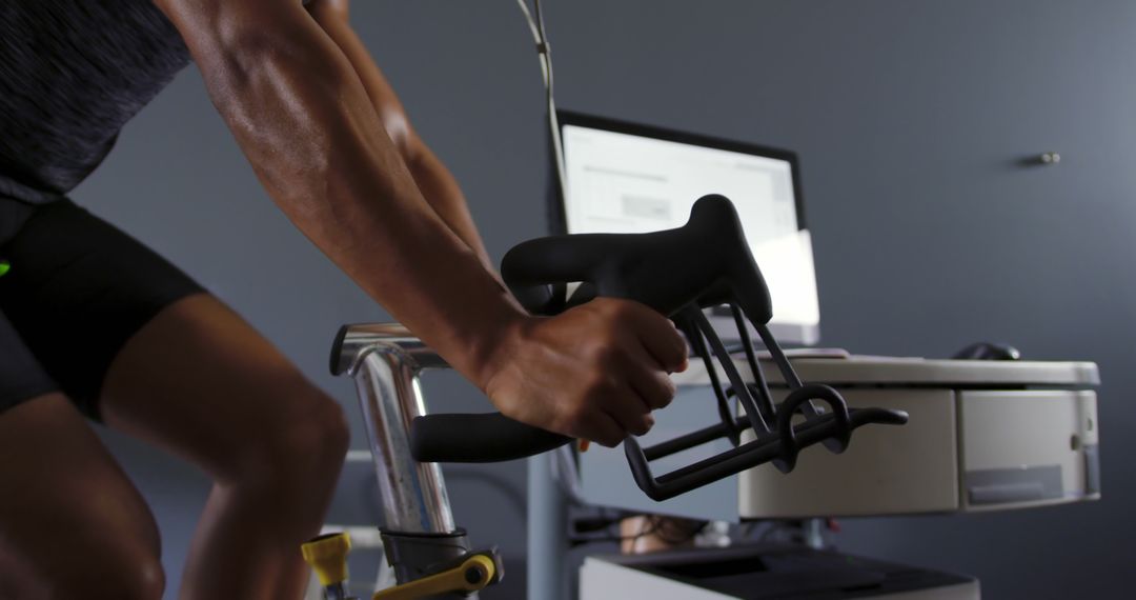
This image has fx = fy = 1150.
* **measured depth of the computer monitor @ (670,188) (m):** 1.65
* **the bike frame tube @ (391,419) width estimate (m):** 0.04
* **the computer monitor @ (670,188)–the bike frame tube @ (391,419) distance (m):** 0.95
